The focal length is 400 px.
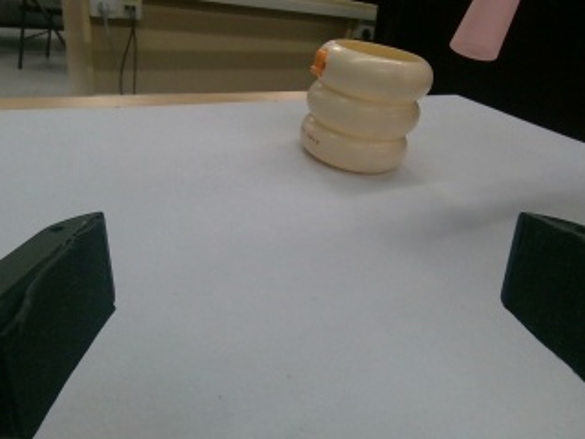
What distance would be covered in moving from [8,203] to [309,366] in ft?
0.691

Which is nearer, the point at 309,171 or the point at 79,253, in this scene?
the point at 79,253

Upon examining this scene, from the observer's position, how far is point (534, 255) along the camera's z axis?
0.294ft

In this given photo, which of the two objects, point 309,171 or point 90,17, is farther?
point 90,17

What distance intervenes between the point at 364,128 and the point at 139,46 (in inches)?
53.79

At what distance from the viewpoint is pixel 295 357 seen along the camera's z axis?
185 millimetres

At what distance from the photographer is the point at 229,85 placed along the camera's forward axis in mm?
1643

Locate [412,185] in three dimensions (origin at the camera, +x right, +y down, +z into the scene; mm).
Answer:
(109, -31, 372)

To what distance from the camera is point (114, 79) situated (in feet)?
4.732

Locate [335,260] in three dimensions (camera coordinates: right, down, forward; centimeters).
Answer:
(2.6, 2.6, 25.3)

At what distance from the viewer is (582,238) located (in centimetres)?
8.1

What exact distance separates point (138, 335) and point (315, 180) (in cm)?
20.8

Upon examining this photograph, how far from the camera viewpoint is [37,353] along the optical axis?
62 millimetres

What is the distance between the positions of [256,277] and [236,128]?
9.00 inches

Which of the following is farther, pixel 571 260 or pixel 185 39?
pixel 185 39

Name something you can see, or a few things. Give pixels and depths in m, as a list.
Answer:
- cup (368, 108): 0.334 m

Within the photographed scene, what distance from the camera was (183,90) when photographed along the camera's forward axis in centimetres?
157.3

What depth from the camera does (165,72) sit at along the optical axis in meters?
1.505
